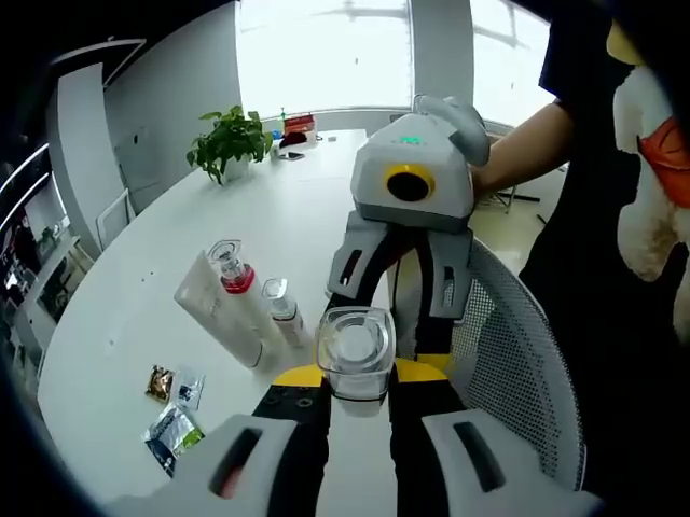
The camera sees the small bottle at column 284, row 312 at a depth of twenty-four centimetres.
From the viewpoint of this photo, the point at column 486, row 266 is twenty-one centimetres away.
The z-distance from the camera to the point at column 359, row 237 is sixteen centimetres.
